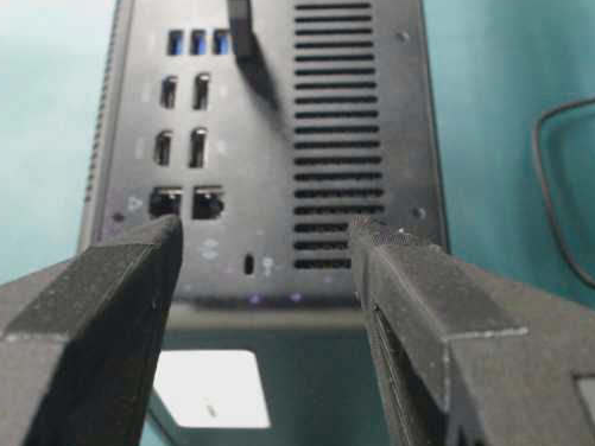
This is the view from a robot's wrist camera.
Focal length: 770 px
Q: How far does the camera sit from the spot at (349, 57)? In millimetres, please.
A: 278 millimetres
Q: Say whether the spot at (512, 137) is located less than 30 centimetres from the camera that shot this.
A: No
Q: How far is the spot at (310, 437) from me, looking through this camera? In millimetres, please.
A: 358 millimetres
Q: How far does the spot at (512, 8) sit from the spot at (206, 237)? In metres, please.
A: 0.375 metres
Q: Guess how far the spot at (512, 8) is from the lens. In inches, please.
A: 21.1 inches
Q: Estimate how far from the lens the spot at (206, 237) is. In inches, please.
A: 9.5 inches
